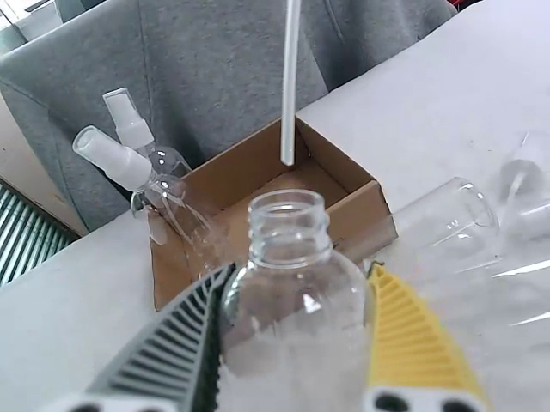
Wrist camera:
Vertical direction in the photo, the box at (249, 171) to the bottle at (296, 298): down.
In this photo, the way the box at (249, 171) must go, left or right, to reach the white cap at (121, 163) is left.
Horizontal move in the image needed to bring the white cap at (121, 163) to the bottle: right.
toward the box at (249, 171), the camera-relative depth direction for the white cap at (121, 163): farther
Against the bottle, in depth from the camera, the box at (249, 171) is farther.
